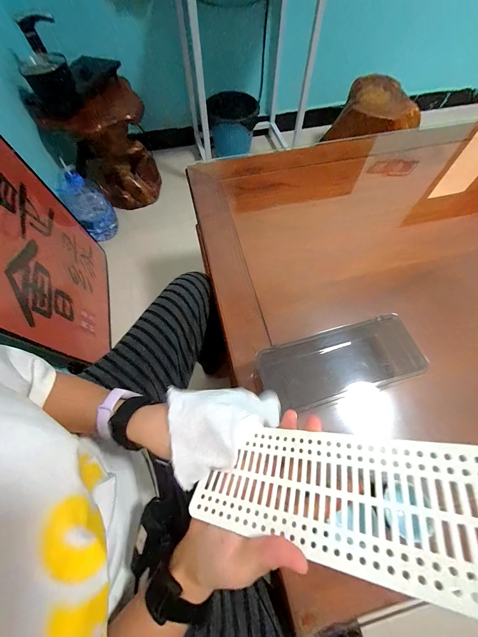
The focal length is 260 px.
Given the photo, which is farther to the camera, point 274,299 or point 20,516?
point 274,299

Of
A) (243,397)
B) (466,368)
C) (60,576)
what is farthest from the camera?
(466,368)

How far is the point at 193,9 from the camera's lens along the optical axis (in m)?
0.86

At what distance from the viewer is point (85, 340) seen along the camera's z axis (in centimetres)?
87.6

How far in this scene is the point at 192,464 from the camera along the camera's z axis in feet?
0.82

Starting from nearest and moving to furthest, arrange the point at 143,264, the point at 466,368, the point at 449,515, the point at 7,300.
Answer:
1. the point at 449,515
2. the point at 466,368
3. the point at 7,300
4. the point at 143,264

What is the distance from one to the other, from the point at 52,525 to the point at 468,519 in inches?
11.22

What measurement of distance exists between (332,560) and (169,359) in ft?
1.32

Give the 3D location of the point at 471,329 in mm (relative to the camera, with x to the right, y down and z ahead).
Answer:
(474, 23, 537)

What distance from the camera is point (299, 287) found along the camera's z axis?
2.045 ft

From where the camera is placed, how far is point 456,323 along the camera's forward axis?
541mm

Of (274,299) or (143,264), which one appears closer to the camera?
(274,299)

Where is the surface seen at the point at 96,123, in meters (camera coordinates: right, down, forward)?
(-0.529, -0.725, 0.978)

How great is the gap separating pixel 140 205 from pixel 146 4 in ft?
2.40

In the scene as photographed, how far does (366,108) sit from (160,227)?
109.7 centimetres

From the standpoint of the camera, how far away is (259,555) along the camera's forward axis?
18.7 cm

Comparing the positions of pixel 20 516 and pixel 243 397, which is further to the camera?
pixel 243 397

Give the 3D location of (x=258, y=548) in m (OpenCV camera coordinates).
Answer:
(0.014, 0.167, 0.190)

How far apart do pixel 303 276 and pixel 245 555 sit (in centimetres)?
52.5

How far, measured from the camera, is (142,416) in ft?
0.92

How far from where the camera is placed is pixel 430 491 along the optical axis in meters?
0.18

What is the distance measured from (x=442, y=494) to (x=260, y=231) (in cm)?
57.2

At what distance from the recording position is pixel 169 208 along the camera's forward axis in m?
1.32
